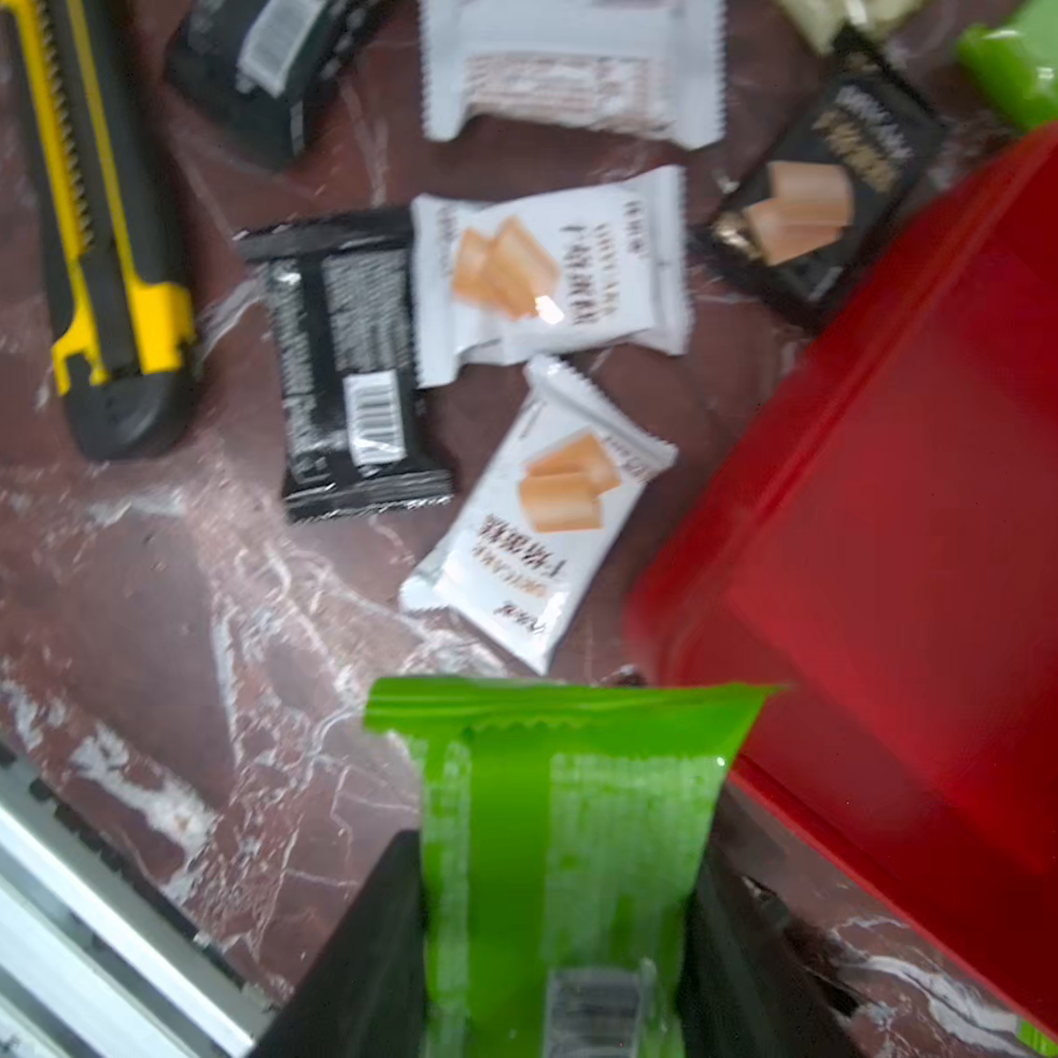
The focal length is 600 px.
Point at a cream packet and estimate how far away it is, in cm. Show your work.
Pixel: (513, 563)
Edge pixels: (479, 627), (608, 399)
Apparent span = sqrt((608 - 479)**2 + (627 - 399)**2) = 262 px
Real span ~ 8.1 cm
Distance from the camera = focal length * real span / apparent span = 600 * 8.1 / 262 = 18.5 cm
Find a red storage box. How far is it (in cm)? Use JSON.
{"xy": [1048, 531], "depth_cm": 20.7}
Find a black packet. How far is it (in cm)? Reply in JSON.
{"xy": [331, 266], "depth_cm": 18.1}
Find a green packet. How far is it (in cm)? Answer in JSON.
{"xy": [572, 780], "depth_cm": 7.5}
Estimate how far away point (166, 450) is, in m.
0.196
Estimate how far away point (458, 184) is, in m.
0.195
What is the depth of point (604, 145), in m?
0.196
